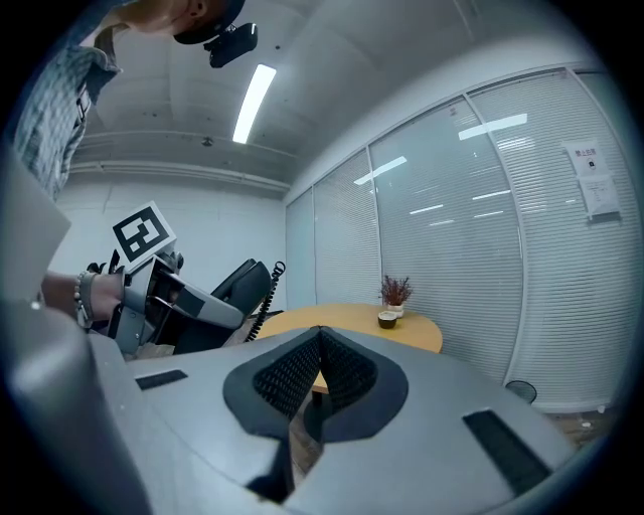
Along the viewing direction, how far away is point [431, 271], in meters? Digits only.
0.961
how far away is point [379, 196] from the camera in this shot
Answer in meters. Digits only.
1.322
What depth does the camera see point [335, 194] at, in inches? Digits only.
71.8
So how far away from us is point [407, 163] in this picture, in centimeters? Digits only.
108.2
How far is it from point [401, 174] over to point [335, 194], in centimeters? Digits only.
86.8
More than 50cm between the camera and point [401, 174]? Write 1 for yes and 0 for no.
1
